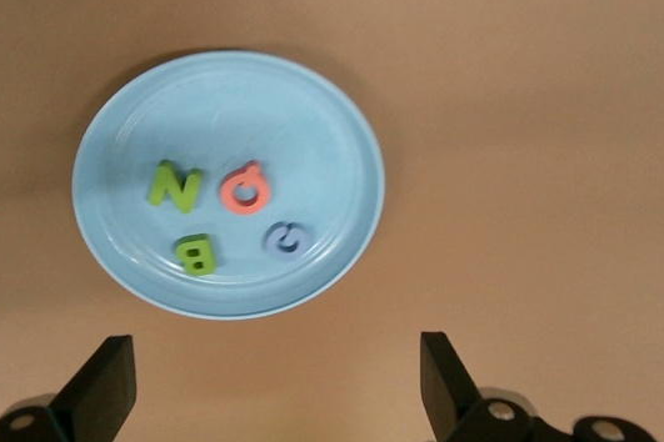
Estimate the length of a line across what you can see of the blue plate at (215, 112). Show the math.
True size ≈ 19.5 cm
Opposite edges: (73, 185), (383, 185)
Apparent size = 383 - 73 = 310 px
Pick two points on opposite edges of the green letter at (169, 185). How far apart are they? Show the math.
True size ≈ 2.8 cm
Opposite edges: (154, 181), (196, 193)
Apparent size = √((196 - 154)² + (193 - 181)²) = 44 px
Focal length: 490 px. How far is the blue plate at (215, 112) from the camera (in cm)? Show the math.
Distance = focal length × true size / apparent size = 490 × 19.5 / 310 = 30.8 cm
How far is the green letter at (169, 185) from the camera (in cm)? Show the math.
Distance = focal length × true size / apparent size = 490 × 2.8 / 44 = 31.2 cm
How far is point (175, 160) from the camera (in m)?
0.32
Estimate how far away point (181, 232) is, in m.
0.34
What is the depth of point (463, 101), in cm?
33.3
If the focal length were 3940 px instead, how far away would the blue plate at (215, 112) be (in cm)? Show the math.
Distance = focal length × true size / apparent size = 3940 × 19.5 / 310 = 247.8 cm
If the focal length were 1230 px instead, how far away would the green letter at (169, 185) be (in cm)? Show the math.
Distance = focal length × true size / apparent size = 1230 × 2.8 / 44 = 78.3 cm
